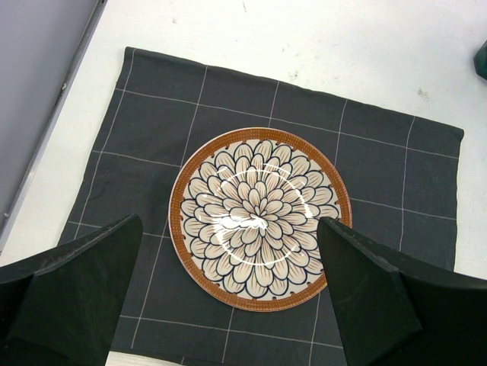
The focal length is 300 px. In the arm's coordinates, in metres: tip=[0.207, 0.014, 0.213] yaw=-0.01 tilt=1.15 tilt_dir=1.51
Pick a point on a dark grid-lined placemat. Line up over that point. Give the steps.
Dark grid-lined placemat: pixel (396, 159)
Spot straight below the gripper: (216, 247)
Error right in the picture ≈ 0.239 m
Error up in the picture ≈ 0.119 m
Picture right, in the arm's axes = (cos(yaw), sin(yaw)) = (cos(-0.01), sin(-0.01)) = (1.000, -0.010)
Picture up, in the arm's axes = (-sin(yaw), cos(yaw)) = (0.010, 1.000)
Move = error right * picture right + error up * picture up = 0.239 * (1.000, -0.010) + 0.119 * (0.010, 1.000) = (0.240, 0.117) m
Target = tip + move = (0.207, 0.014) + (0.240, 0.117) = (0.447, 0.131) m
Distance to move = sqrt(0.240^2 + 0.117^2) = 0.267 m
Lined up before moving (within 0.02 m)? 0.267 >= 0.02, so no
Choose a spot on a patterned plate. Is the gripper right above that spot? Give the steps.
Patterned plate: pixel (251, 194)
Spot straight below the gripper: (216, 247)
Error right in the picture ≈ 0.040 m
Error up in the picture ≈ 0.063 m
Picture right, in the arm's axes = (cos(yaw), sin(yaw)) = (cos(-0.01), sin(-0.01)) = (1.000, -0.010)
Picture up, in the arm's axes = (-sin(yaw), cos(yaw)) = (0.010, 1.000)
Move = error right * picture right + error up * picture up = 0.040 * (1.000, -0.010) + 0.063 * (0.010, 1.000) = (0.041, 0.063) m
Target = tip + move = (0.207, 0.014) + (0.041, 0.063) = (0.248, 0.077) m
Distance to move = sqrt(0.041^2 + 0.063^2) = 0.075 m
Lined up (within 0.02 m)? 0.075 >= 0.02, so no
